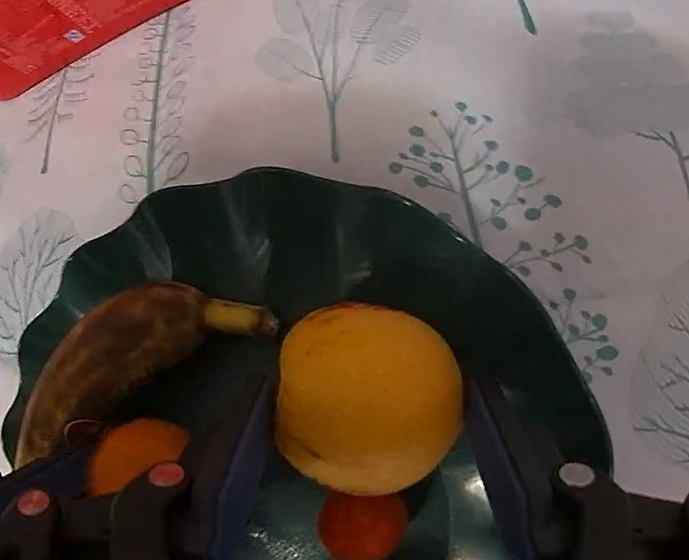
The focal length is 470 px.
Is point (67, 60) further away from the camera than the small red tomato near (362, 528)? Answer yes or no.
Yes
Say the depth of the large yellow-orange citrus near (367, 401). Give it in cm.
10.3 centimeters
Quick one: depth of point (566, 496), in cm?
6.8 centimeters
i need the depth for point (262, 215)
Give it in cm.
15.9 centimeters
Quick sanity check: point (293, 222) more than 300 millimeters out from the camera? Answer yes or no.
No
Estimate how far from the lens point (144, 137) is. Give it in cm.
21.0 centimeters
